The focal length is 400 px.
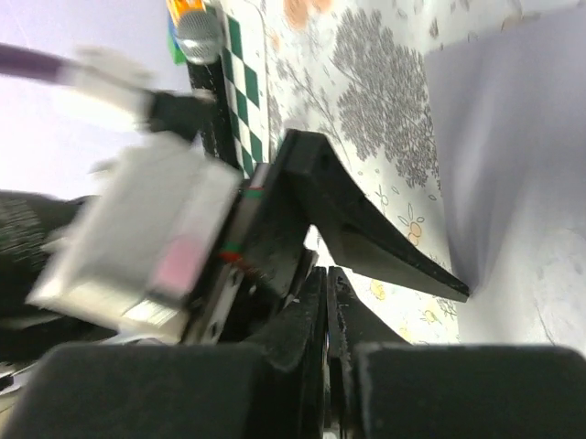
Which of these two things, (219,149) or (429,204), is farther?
(219,149)

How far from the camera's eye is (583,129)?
0.129 m

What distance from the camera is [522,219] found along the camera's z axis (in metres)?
0.162

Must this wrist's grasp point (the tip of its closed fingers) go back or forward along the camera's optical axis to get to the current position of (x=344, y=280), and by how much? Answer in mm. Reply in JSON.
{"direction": "back", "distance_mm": 26}

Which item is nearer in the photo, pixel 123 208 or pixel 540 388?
pixel 540 388

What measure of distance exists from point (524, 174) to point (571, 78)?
4.1cm

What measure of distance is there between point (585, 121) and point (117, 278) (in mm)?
152

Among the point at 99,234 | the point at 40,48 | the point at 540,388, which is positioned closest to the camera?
the point at 540,388

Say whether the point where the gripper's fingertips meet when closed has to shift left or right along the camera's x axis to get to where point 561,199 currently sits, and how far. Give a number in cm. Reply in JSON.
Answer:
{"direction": "right", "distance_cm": 9.0}

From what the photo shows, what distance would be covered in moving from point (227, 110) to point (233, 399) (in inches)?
19.51

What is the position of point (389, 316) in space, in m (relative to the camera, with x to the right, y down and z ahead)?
(0.073, 0.074, 0.294)

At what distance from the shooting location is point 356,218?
0.570 feet

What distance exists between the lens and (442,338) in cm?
24.0

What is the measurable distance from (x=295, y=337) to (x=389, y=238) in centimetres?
11.3

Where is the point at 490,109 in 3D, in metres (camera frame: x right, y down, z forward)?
(0.084, -0.047, 0.161)

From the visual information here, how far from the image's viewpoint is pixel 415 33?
189 mm

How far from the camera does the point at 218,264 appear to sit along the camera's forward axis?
0.484 ft

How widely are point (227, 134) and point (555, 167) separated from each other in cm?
42.7

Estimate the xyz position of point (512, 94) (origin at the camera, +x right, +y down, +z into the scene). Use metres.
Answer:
(0.087, -0.050, 0.150)

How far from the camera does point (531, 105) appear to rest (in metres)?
0.144

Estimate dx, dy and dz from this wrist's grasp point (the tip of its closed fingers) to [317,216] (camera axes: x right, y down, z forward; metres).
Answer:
(-0.002, -0.021, 0.032)

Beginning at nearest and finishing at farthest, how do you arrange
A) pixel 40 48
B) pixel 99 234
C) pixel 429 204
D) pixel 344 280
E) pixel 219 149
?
pixel 99 234, pixel 344 280, pixel 429 204, pixel 219 149, pixel 40 48

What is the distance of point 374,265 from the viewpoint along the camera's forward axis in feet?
0.671

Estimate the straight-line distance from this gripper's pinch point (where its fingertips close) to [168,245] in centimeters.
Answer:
6.8

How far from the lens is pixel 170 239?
3.85 inches

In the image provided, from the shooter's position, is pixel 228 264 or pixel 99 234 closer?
pixel 99 234
